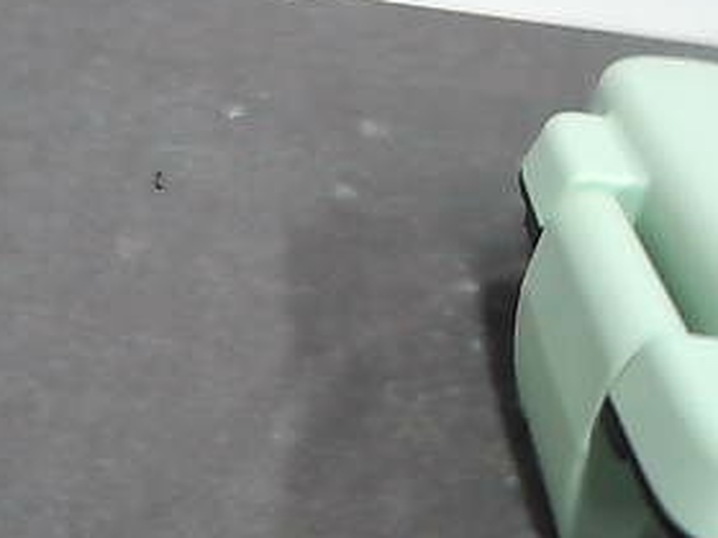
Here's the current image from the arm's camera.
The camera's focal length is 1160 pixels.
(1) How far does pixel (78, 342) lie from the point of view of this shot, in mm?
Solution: 356
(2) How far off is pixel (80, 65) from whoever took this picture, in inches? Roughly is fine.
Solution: 22
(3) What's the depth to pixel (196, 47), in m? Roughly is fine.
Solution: 0.60
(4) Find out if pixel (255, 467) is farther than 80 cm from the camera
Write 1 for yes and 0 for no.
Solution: 0
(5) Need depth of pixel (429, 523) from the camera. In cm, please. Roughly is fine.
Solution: 31
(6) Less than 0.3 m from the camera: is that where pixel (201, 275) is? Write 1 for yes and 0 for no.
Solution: 0
